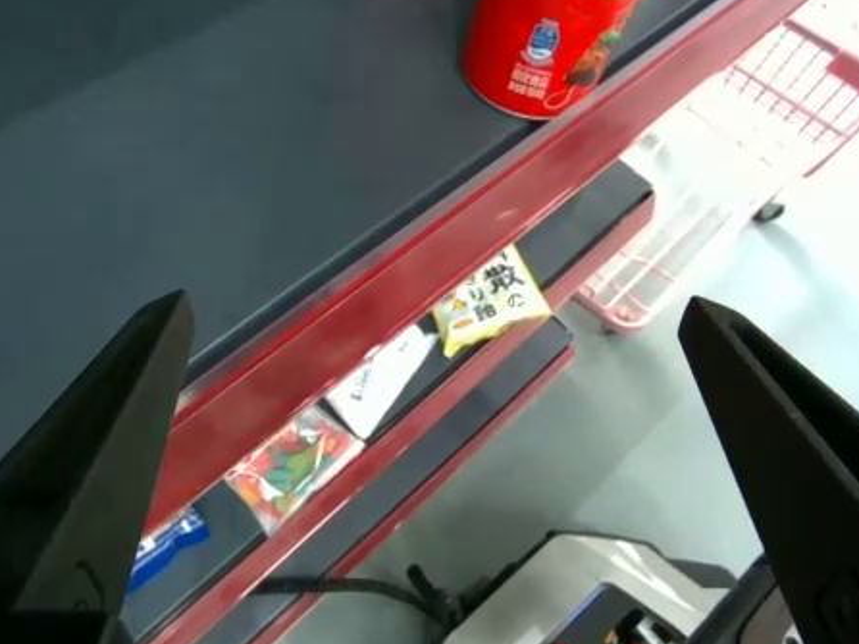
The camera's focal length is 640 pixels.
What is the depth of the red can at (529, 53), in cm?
27.0
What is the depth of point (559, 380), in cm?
124.1
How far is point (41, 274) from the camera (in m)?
0.235
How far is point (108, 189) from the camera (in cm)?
25.3
